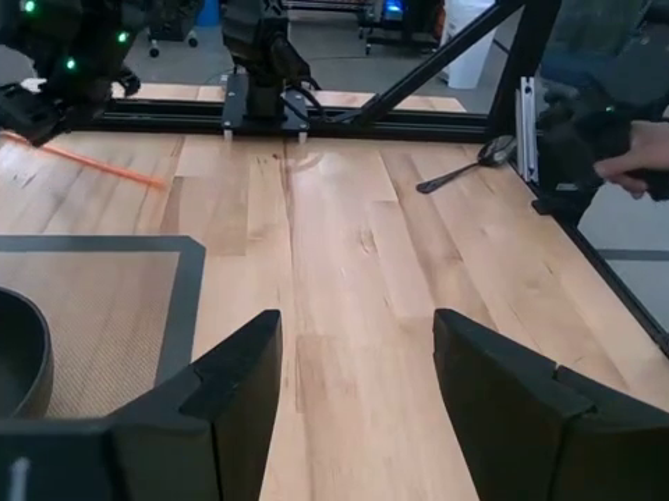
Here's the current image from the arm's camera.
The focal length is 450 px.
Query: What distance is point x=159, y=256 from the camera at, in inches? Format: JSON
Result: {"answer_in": 17.4}
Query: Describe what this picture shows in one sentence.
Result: A gripper's dark jaws reach over a light wooden table with a bowl on a mat, a spoon and an orange stick, while robot equipment stands at the far side and a person's hand is visible on the right.
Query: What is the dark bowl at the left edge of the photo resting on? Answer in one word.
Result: Mat
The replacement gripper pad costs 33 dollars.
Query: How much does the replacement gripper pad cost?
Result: The replacement gripper pad costs 33 dollars.
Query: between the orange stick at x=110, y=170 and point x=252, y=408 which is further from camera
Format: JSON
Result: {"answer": "orange stick at x=110, y=170"}
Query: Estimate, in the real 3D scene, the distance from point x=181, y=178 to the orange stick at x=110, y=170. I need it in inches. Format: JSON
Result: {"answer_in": 3.5}
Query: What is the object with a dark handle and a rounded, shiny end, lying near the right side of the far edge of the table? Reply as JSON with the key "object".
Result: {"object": "spoon"}
